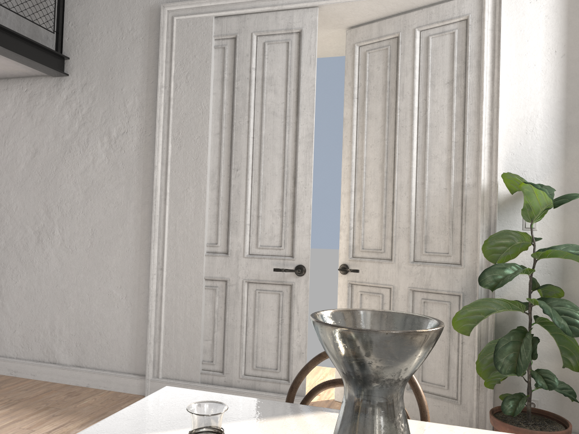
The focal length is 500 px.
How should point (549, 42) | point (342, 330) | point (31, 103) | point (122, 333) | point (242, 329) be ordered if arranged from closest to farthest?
point (342, 330) < point (549, 42) < point (242, 329) < point (122, 333) < point (31, 103)

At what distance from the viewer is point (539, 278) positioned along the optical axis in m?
2.99

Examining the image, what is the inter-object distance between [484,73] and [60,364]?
148 inches

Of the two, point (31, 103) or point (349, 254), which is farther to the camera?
point (31, 103)

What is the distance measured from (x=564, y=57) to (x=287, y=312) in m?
2.36

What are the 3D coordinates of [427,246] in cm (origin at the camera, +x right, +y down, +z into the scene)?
(92, 17, 334)

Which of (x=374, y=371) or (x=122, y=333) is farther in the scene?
(x=122, y=333)

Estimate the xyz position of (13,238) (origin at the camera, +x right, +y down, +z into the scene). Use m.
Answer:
(-2.29, 0.14, 4.16)

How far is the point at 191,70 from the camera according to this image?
3.73 m

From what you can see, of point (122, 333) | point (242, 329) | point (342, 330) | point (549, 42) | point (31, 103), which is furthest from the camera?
point (31, 103)

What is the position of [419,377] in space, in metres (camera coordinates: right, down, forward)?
(0.86, 1.04, 3.33)

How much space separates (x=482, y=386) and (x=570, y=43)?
6.98ft

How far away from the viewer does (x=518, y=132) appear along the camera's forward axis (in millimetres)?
3053

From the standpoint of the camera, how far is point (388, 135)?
357 centimetres

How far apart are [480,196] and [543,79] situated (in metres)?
0.79

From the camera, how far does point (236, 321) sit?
11.7 feet

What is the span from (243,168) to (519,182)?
1809 millimetres

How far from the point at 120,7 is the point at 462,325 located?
3.42 m

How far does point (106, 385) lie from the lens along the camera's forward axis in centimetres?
381

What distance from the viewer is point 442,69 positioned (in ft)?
10.9

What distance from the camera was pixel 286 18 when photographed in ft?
11.6

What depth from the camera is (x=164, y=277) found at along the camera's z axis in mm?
3718
